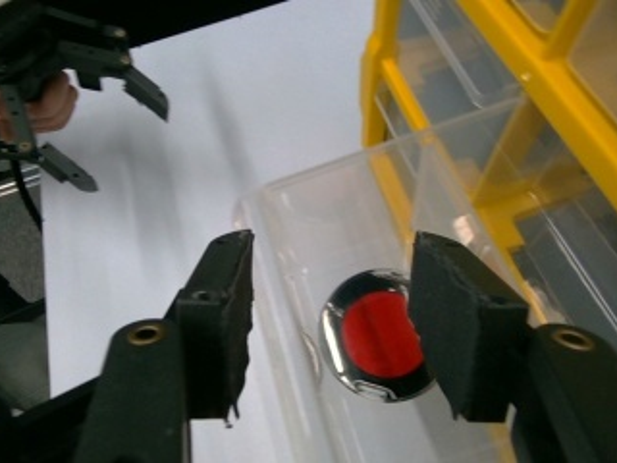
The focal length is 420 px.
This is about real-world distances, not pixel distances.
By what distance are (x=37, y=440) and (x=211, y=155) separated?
0.370m

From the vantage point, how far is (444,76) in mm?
217

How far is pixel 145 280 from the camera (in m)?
0.355

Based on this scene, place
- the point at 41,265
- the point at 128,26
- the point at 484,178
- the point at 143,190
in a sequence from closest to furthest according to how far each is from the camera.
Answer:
the point at 484,178 → the point at 143,190 → the point at 128,26 → the point at 41,265

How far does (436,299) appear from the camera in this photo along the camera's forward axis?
9.1 cm

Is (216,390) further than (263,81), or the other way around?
(263,81)

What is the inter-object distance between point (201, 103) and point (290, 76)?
0.100 meters

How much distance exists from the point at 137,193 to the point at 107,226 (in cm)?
4.2

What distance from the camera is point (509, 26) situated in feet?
0.510

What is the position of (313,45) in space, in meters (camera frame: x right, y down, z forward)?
(0.005, -0.209, 0.470)

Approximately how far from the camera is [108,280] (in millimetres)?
357

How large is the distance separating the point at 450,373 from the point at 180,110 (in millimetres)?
421

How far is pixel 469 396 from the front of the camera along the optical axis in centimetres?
7.9

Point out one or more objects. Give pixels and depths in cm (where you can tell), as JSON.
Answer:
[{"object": "organiser", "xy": [579, 107], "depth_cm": 13.7}, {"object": "pulled-out drawer", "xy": [297, 205]}, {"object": "round disc", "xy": [378, 334]}]

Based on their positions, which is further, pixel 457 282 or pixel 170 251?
pixel 170 251

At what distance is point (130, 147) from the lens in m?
0.421

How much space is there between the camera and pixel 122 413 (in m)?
0.051

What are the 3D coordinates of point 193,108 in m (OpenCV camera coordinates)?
(-0.122, -0.130, 0.439)
